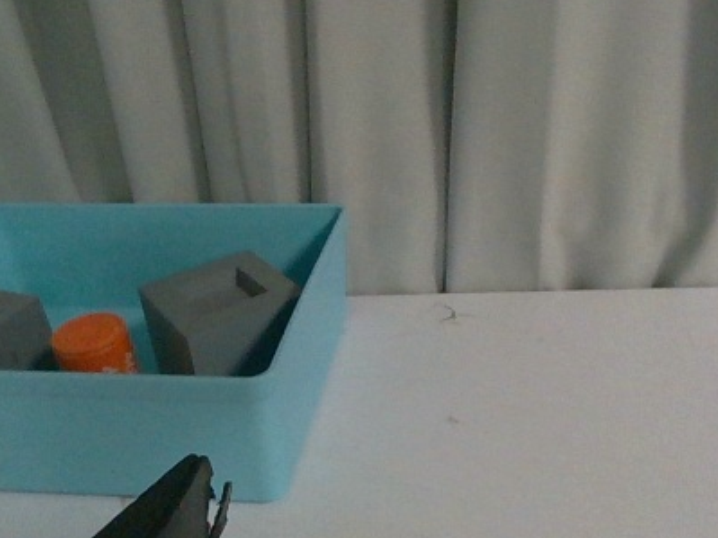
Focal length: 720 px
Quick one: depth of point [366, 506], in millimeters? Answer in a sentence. Point [366, 506] has a depth from the camera of 439mm.
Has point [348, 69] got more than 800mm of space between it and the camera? No
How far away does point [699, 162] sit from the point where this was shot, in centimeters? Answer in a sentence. The range from the camera to point [699, 162] is 58.1cm.
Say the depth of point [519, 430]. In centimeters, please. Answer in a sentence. The range from the camera to point [519, 430] is 49.0cm.
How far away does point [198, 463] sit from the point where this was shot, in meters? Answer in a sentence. Seen from the camera, point [198, 463] lies at a depth of 0.097m.
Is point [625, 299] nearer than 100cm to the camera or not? Yes
